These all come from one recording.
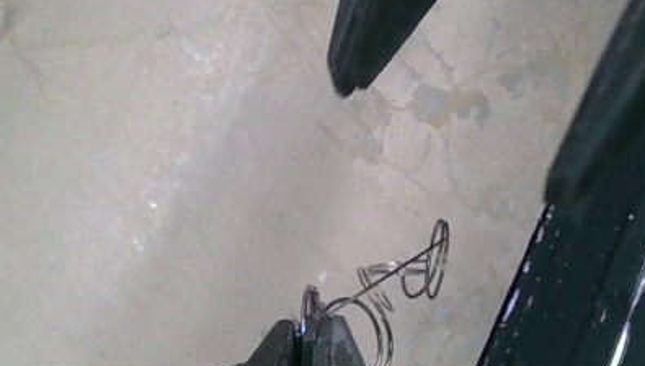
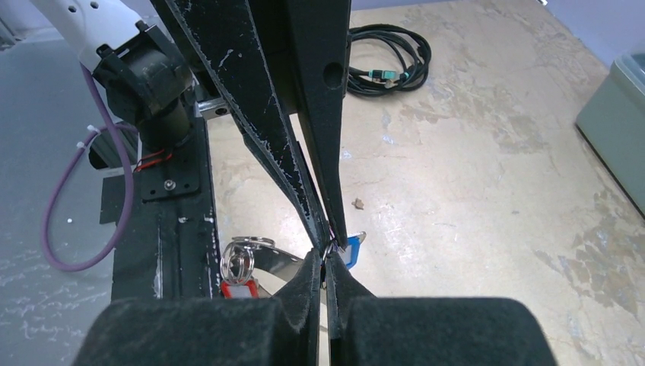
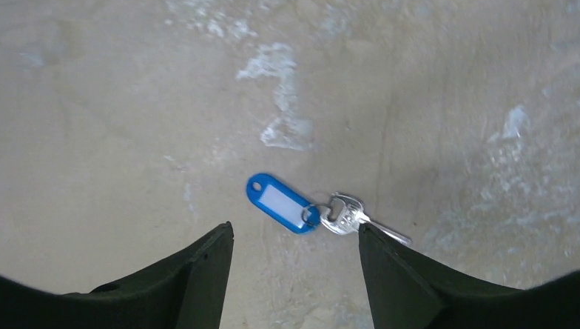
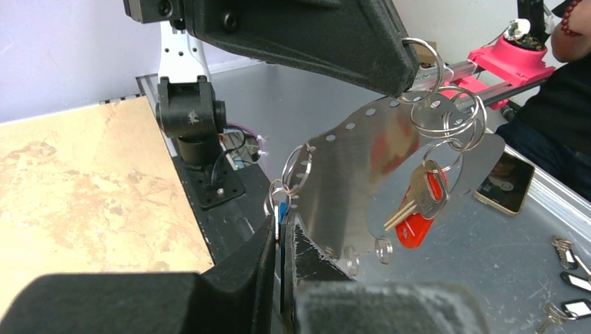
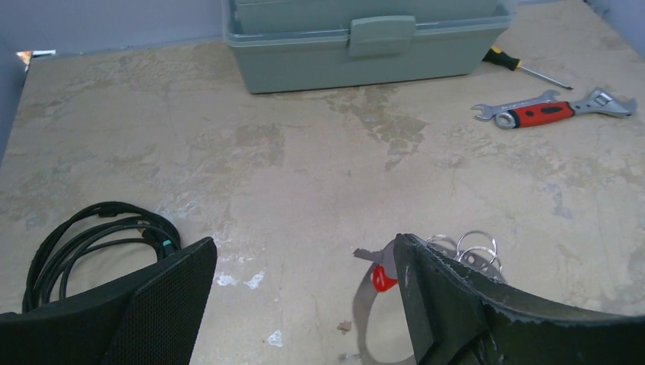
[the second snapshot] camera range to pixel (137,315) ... 33 mm
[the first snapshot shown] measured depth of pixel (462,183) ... 409 mm
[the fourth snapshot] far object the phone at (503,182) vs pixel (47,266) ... the phone at (503,182)
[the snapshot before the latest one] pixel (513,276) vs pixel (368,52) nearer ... pixel (368,52)
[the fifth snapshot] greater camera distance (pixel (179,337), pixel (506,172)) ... pixel (506,172)
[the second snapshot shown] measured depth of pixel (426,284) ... 369 mm
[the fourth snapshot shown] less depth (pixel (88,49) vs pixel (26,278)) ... pixel (26,278)
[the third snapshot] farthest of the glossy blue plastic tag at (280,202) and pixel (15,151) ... pixel (15,151)
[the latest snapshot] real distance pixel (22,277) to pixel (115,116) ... 253 mm
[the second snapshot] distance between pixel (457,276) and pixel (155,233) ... 351 mm
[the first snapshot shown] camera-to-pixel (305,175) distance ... 414 mm
